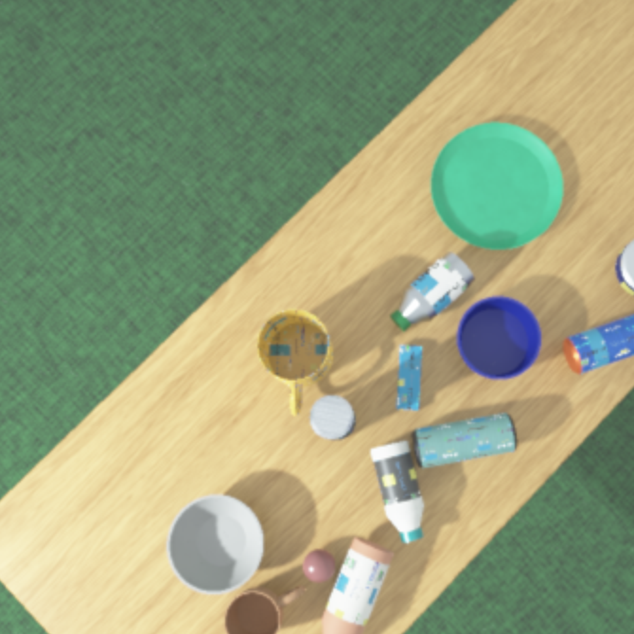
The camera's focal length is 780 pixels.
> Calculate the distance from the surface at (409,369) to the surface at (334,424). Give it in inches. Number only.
6.8
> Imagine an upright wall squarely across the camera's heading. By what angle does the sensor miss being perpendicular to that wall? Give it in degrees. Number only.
11
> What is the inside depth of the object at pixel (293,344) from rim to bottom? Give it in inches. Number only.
3.7
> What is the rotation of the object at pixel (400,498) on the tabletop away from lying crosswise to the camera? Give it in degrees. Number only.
76
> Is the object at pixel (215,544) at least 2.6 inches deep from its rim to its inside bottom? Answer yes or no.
no
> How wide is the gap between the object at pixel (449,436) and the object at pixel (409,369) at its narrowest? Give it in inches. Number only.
1.0
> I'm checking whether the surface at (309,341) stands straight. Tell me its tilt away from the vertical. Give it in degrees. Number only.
90
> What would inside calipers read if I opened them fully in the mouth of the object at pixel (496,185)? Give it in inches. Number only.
7.3
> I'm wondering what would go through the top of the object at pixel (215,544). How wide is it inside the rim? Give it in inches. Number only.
4.6
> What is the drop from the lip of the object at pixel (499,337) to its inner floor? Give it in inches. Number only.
1.6
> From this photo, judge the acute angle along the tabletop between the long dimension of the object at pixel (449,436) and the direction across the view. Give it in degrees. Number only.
9
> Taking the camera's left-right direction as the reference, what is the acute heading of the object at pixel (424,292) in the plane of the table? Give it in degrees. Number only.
41
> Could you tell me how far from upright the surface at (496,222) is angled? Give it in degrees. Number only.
90
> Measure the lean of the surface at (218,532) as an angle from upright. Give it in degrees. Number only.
90
